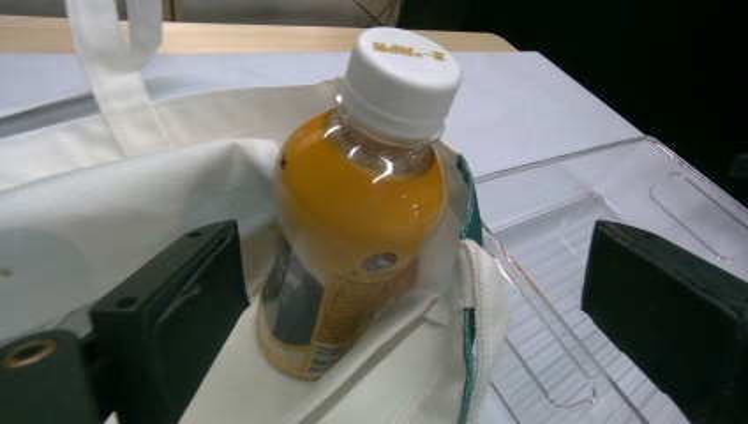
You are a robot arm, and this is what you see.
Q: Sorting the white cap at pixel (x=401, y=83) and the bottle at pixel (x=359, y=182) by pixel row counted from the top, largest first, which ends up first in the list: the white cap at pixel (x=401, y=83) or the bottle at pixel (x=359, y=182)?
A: the bottle
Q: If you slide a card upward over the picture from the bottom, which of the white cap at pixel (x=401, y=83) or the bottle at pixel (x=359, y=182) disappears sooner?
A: the bottle
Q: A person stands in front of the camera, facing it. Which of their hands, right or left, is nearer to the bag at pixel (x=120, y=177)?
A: right
